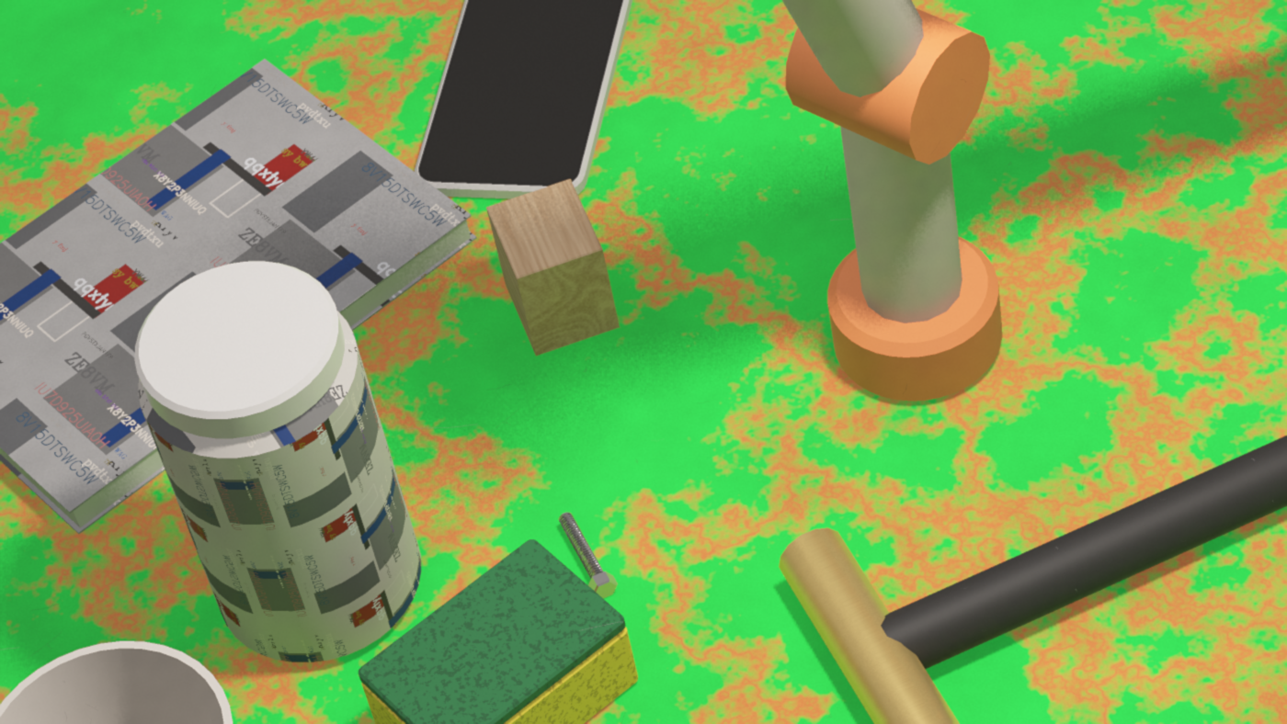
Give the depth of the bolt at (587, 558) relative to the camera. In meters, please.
Approx. 1.31 m
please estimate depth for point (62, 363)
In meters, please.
Approx. 1.41 m
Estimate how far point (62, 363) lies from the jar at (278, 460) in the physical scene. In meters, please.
Approx. 0.23 m
